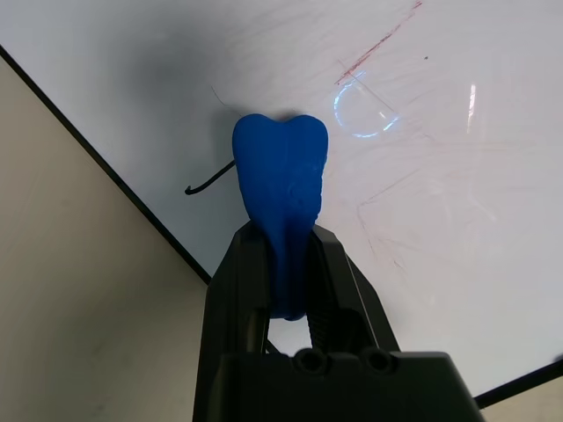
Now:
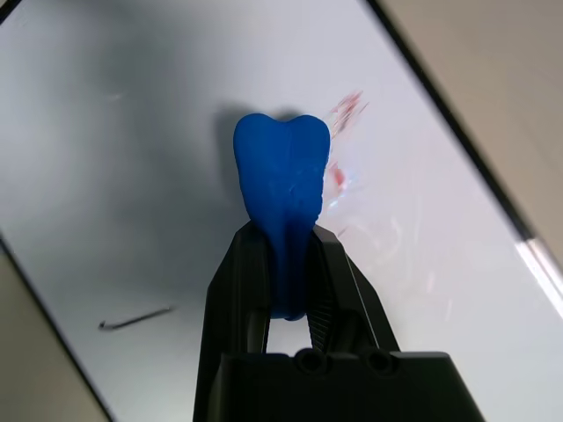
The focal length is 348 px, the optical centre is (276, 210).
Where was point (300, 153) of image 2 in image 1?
moved
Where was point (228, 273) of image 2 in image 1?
on the gripper
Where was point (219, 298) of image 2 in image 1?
on the gripper
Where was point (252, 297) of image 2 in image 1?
on the gripper
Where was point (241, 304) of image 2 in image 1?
on the gripper
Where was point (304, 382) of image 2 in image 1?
on the gripper
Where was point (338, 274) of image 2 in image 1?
on the gripper
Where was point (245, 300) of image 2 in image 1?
on the gripper
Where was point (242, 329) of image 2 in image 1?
on the gripper
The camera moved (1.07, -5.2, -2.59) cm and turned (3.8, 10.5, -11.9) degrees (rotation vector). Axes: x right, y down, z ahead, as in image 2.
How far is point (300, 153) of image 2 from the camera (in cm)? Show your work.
Match in image 1: it moved, so can't triangulate
Estimated depth ≈ 11.8 cm
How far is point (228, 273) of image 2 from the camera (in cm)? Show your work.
Match in image 1: it moves with the camera, so can't triangulate
Estimated depth ≈ 9.1 cm
